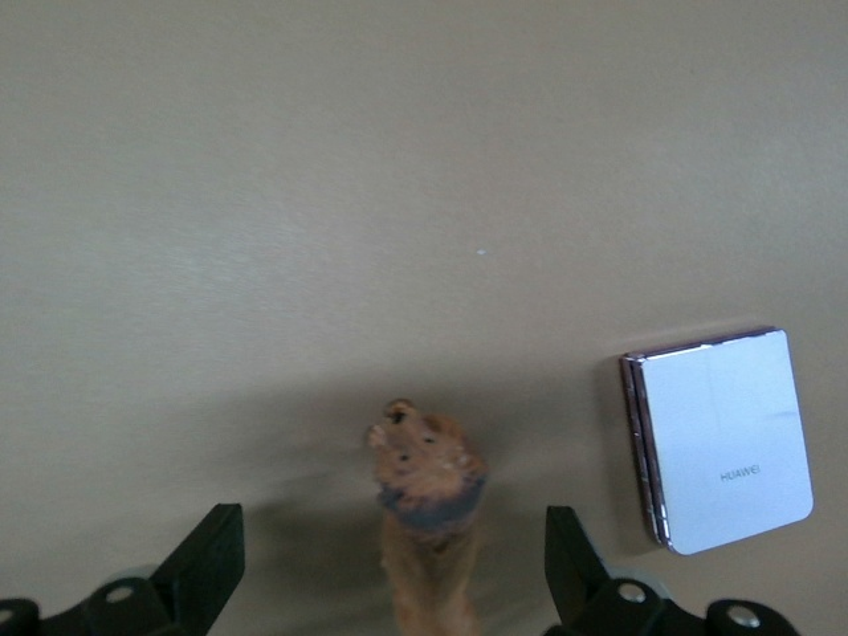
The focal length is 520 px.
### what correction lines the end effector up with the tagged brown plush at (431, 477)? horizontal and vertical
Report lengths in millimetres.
Right by 11 mm and up by 20 mm

